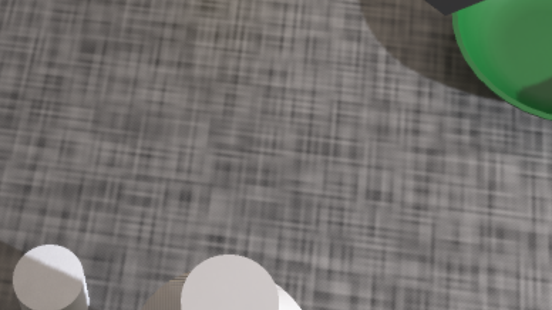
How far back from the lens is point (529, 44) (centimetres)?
63.0cm
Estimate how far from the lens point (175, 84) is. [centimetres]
60.6cm
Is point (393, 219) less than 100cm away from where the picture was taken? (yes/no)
yes
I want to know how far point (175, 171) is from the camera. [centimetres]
58.3cm
